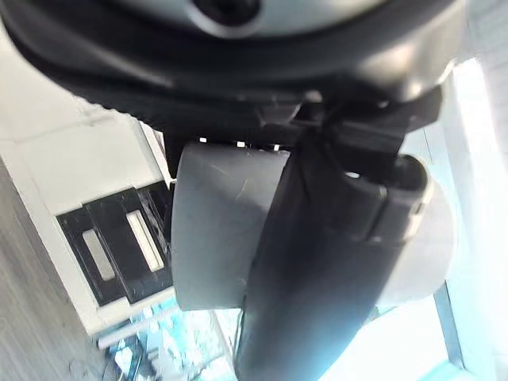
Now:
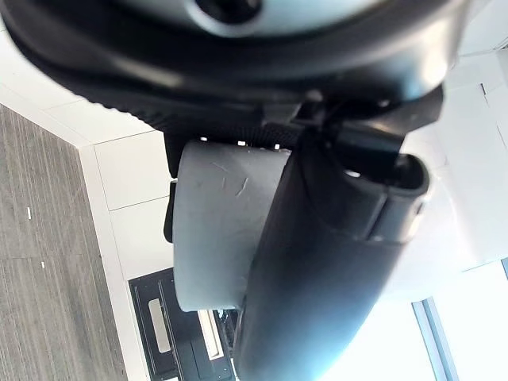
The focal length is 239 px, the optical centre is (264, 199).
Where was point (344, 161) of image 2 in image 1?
on the gripper
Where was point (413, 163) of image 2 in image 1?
on the gripper
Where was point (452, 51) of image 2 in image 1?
on the gripper
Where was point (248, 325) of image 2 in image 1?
on the gripper
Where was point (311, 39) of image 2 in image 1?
on the gripper
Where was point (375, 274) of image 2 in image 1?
on the gripper
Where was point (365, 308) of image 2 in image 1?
on the gripper
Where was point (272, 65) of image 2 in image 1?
on the gripper
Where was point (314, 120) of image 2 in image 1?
on the gripper
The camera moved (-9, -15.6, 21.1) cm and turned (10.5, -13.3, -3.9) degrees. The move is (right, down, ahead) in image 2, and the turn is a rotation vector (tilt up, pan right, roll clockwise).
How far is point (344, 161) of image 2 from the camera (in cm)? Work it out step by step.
Same point in image 1: it moves with the camera, so can't triangulate
Depth by eye ≈ 6.0 cm
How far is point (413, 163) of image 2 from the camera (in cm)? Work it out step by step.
Same point in image 1: it moves with the camera, so can't triangulate
Depth by eye ≈ 6.4 cm
